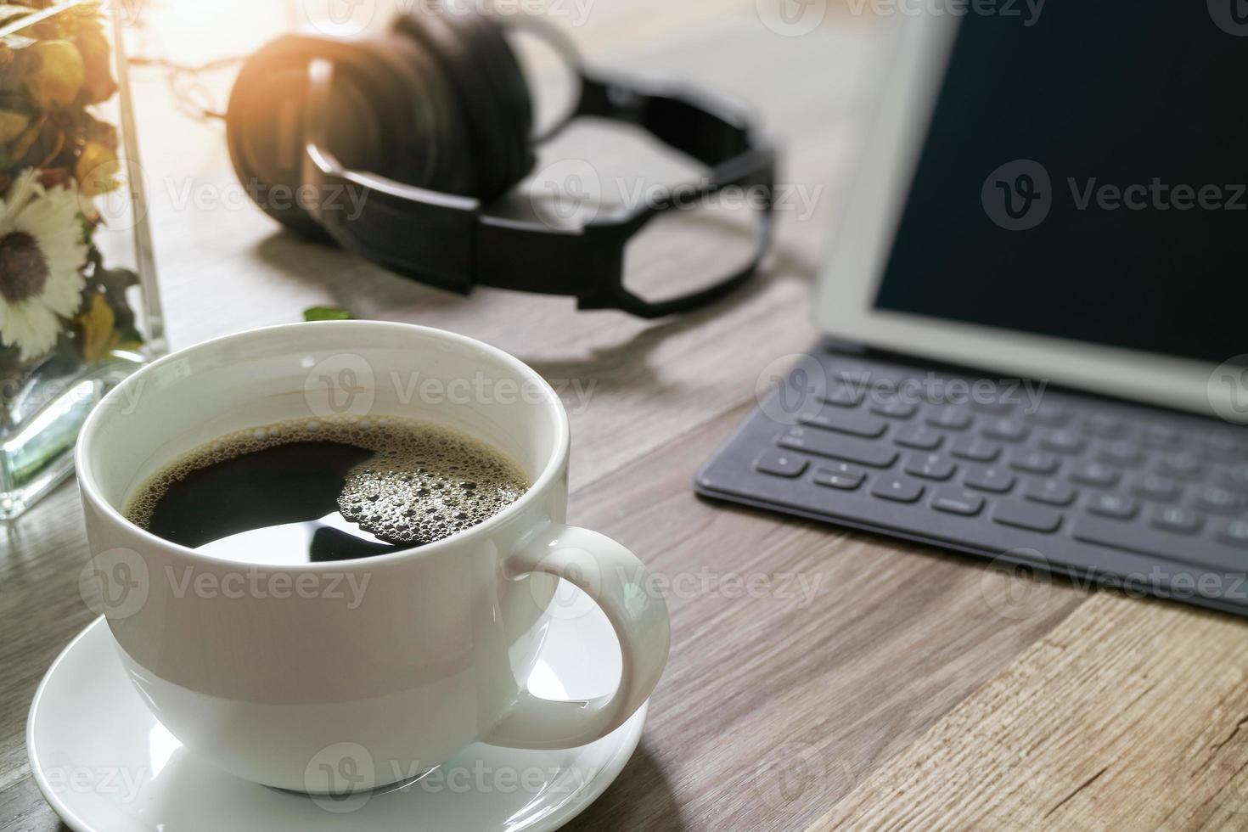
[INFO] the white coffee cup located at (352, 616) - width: 96 mm
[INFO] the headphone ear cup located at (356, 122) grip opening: 75 mm
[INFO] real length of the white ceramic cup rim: 102 mm
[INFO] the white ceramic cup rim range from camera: 345 mm
